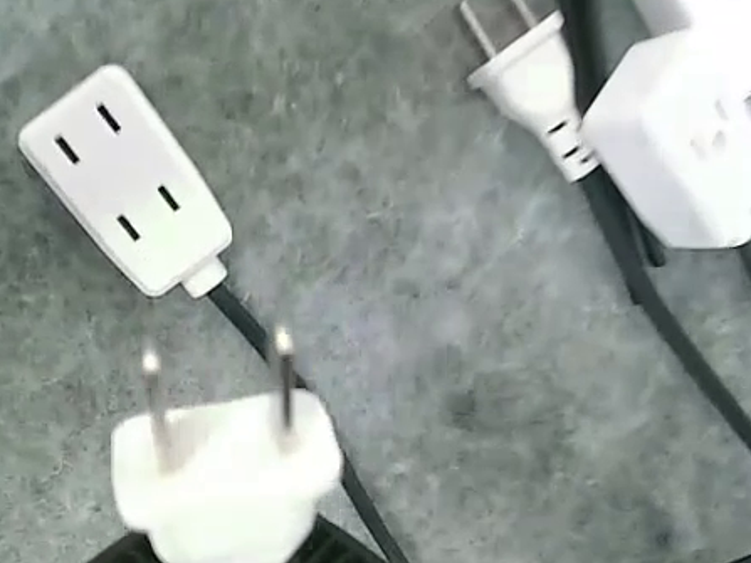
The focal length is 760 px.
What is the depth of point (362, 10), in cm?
18.8
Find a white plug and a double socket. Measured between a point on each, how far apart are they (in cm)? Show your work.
White plug: pixel (227, 491), depth ≈ 10.5 cm
Double socket: pixel (126, 177), depth ≈ 17.3 cm
Difference in the image plane ≈ 6.9 cm
Depth difference = 17.3 - 10.5 = 6.8 cm
Distance = √(difference in the image plane² + depth difference²) = √(6.9² + 6.8²) = 9.7 cm
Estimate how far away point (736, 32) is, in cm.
17.7
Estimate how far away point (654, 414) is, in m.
0.221
